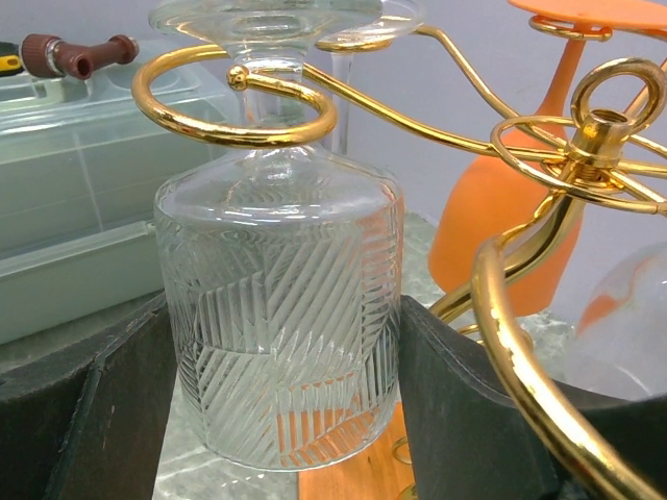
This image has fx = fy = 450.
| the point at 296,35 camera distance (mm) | 99 |
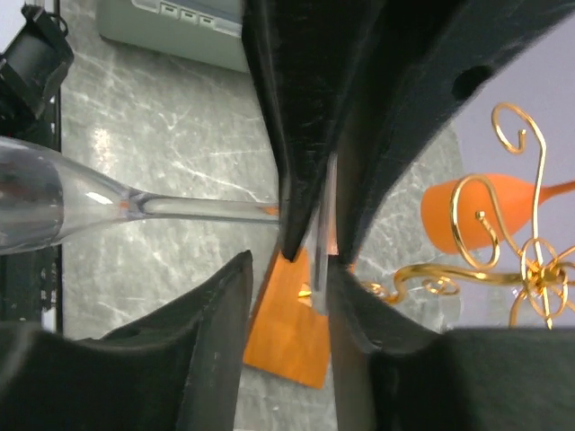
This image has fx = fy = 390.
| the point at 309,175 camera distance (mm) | 97 |
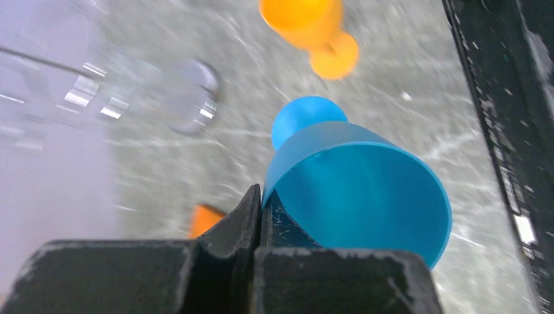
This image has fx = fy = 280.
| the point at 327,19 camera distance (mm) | 291 |
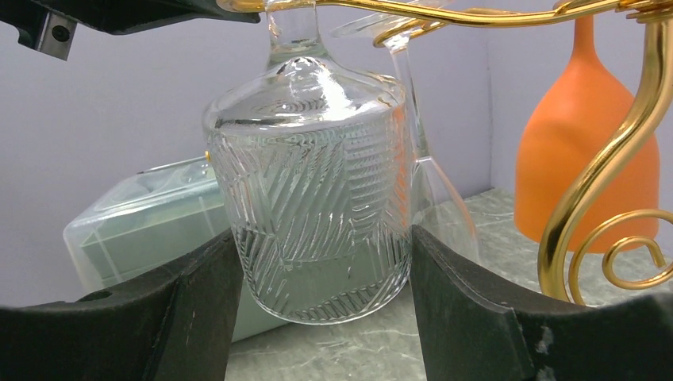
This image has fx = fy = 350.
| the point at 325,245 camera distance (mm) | 112 |
